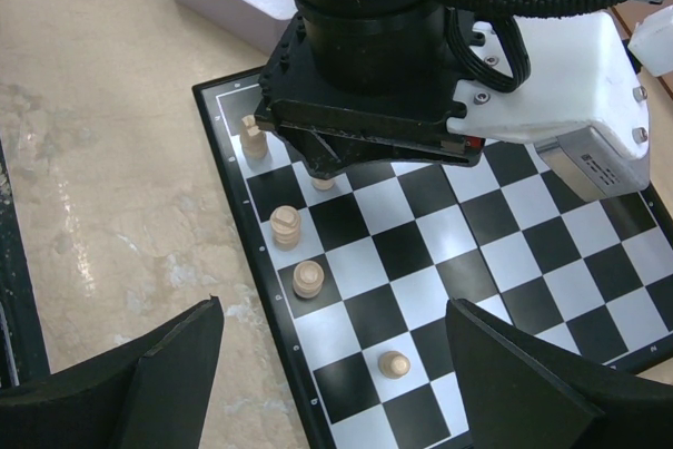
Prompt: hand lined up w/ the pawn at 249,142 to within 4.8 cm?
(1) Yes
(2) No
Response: (2) No

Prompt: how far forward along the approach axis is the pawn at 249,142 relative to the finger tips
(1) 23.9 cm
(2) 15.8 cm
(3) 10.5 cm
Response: (2) 15.8 cm

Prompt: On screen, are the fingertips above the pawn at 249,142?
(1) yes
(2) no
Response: (2) no

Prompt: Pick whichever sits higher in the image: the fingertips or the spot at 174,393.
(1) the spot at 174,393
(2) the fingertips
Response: (2) the fingertips

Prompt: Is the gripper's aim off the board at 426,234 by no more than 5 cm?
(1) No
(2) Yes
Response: (1) No

